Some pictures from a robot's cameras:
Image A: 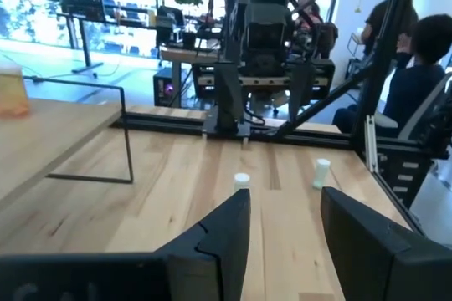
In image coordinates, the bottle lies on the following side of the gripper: left.
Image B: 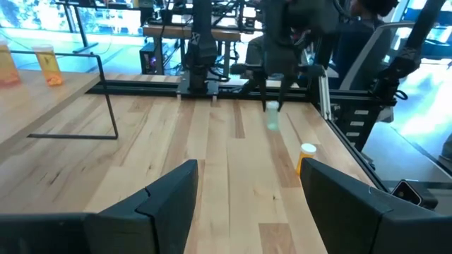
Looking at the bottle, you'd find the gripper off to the right in this shot.
